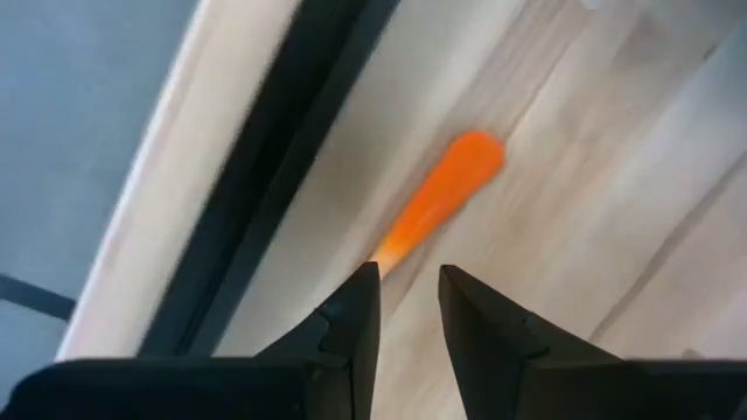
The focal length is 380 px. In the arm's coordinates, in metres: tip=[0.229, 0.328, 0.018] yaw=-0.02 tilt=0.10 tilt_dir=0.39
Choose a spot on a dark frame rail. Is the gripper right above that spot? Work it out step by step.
Dark frame rail: at (274, 175)
Spot straight below the gripper: (402, 254)
Error right in the image ~ -0.038 m
Error up in the image ~ 0.030 m
Image right, in the arm's axes = (cos(yaw), sin(yaw)) = (cos(-0.02), sin(-0.02)) = (1.000, -0.020)
Image up, in the arm's axes = (-sin(yaw), cos(yaw)) = (0.020, 1.000)
Move = error right * image right + error up * image up = -0.038 * (1.000, -0.020) + 0.030 * (0.020, 1.000) = (-0.037, 0.031) m
Goal = tip + move = (0.229, 0.328) + (-0.037, 0.031) = (0.192, 0.359) m
Distance to move = sqrt((-0.037)**2 + 0.031**2) = 0.048 m
Lined up (within 0.02 m)? 0.048 >= 0.02, so no
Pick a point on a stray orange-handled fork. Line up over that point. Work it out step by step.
Stray orange-handled fork: at (441, 191)
Spot straight below the gripper: (402, 254)
Error right in the image ~ 0.013 m
Error up in the image ~ 0.022 m
Image right, in the arm's axes = (cos(yaw), sin(yaw)) = (cos(-0.02), sin(-0.02)) = (1.000, -0.020)
Image up, in the arm's axes = (-sin(yaw), cos(yaw)) = (0.020, 1.000)
Move = error right * image right + error up * image up = 0.013 * (1.000, -0.020) + 0.022 * (0.020, 1.000) = (0.013, 0.022) m
Goal = tip + move = (0.229, 0.328) + (0.013, 0.022) = (0.242, 0.350) m
Distance to move = sqrt(0.013**2 + 0.022**2) = 0.026 m
Lined up before moving (within 0.02 m)? 0.026 >= 0.02, so no
